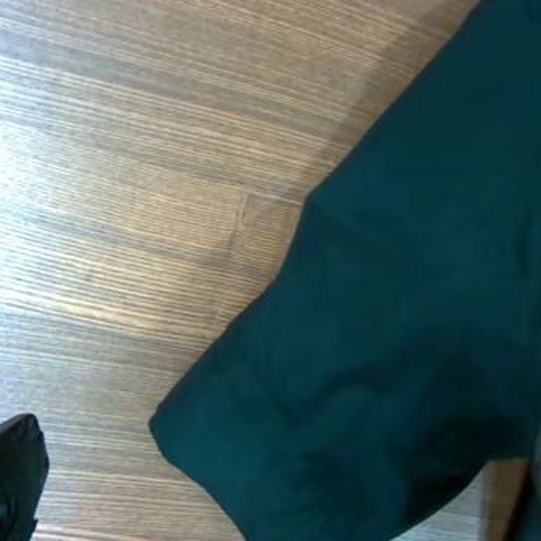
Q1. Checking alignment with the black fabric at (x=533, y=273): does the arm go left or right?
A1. right

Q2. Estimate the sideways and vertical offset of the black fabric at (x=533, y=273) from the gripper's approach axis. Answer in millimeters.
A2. 173 mm to the right / 96 mm down

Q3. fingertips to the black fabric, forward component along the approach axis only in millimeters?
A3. 253 mm

